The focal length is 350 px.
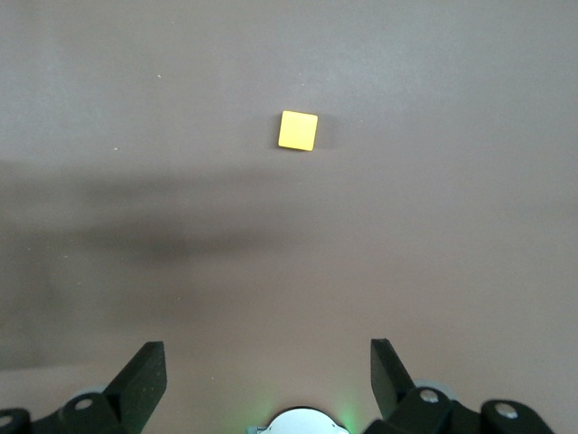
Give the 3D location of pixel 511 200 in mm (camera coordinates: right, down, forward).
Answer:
(360, -30, 567)

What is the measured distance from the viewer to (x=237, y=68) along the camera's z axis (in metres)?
0.52

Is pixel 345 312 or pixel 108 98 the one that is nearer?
pixel 108 98

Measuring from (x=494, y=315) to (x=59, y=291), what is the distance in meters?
0.79

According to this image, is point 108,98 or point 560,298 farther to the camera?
point 560,298

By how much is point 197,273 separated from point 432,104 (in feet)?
1.55

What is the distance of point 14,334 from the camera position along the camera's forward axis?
651 mm

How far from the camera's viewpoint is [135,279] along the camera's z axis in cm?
61.5

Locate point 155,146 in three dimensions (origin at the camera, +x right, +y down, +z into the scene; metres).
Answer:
(-0.215, -0.113, 0.552)

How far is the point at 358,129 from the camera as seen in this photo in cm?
54.0

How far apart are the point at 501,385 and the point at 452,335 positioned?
0.15 m

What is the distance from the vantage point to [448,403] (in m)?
0.10

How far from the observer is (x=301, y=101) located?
1.739 feet

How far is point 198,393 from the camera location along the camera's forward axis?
681 mm

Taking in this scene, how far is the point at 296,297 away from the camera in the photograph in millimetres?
620

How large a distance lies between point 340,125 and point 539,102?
304 mm

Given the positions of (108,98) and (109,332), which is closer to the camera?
(108,98)

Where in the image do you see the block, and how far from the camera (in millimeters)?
(298, 131), 511 millimeters
